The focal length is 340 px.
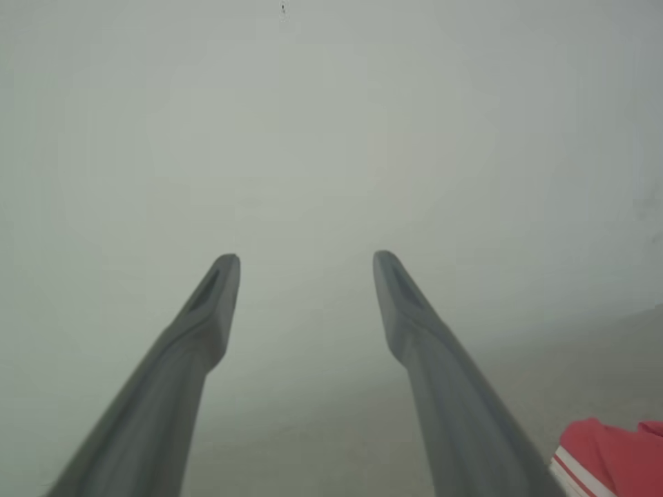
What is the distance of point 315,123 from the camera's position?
1.631 ft

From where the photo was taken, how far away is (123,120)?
1.470 ft

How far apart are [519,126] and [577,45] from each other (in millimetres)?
166

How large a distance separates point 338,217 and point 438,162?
7.28 inches

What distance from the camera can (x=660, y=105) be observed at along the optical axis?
1.954 ft

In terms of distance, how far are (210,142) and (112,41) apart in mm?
179

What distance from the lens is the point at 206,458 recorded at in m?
0.37

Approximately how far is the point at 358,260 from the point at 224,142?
27.5 centimetres

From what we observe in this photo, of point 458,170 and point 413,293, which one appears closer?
point 413,293

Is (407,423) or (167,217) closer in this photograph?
(407,423)

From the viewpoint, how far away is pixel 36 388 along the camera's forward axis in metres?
0.52

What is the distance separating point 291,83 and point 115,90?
0.792 ft

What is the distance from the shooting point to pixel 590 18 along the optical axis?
535 mm

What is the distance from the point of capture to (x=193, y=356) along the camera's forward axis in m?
0.08

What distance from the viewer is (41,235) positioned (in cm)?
46.2

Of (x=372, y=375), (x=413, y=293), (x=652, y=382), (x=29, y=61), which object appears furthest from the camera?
(x=372, y=375)

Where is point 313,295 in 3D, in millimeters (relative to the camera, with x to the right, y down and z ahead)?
(-29, 78, 559)

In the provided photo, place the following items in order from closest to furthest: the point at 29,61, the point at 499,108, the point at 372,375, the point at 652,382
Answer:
1. the point at 652,382
2. the point at 29,61
3. the point at 499,108
4. the point at 372,375

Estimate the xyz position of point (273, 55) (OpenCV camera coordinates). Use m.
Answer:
(-0.083, -0.274, 0.465)

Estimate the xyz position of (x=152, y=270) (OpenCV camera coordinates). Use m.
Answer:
(-0.272, 0.034, 0.503)

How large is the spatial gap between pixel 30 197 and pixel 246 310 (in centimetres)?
34.6

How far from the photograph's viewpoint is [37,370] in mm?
508
